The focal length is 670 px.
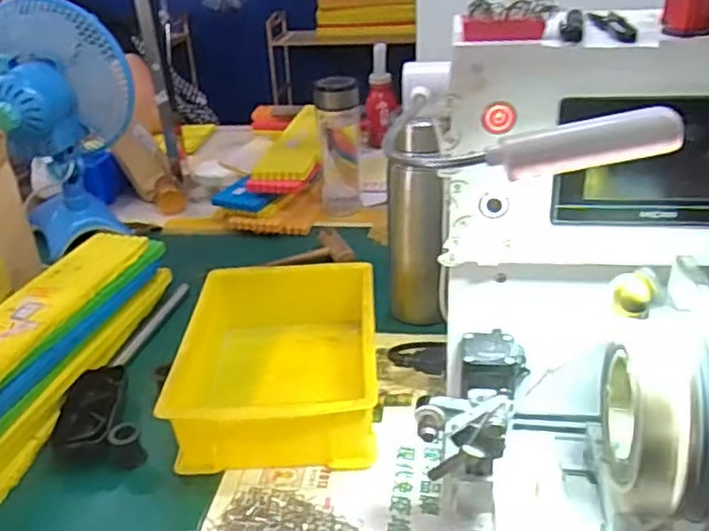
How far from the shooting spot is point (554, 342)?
53.4cm

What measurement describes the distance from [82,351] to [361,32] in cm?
186.3

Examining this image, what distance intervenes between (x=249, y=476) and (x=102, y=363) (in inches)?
8.80

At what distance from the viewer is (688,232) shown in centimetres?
43.4

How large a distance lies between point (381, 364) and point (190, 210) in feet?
1.563

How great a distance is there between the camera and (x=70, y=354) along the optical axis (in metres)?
0.641

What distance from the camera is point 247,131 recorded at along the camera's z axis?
132.9 centimetres

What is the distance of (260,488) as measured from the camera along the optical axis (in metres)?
0.545

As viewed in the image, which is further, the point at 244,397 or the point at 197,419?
the point at 244,397

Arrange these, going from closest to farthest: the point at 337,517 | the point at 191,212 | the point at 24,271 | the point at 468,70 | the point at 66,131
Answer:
the point at 468,70 → the point at 337,517 → the point at 24,271 → the point at 66,131 → the point at 191,212

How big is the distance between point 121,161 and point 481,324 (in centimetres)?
73.3

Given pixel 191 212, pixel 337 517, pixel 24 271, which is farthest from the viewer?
pixel 191 212

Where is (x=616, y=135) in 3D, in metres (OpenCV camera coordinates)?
(0.120, -0.059, 0.305)

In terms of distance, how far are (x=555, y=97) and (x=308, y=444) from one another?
0.331 meters

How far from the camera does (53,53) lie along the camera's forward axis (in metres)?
0.864

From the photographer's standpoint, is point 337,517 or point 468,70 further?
point 337,517

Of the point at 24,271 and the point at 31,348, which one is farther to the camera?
the point at 24,271

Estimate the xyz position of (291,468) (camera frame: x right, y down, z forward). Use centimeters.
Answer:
(-5.3, 17.2, 56.7)

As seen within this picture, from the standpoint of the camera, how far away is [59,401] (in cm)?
61.6

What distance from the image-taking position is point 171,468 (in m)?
0.571

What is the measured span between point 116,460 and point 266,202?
480mm

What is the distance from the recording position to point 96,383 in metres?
0.641

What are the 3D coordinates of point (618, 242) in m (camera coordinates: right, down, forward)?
(0.176, -0.015, 0.445)
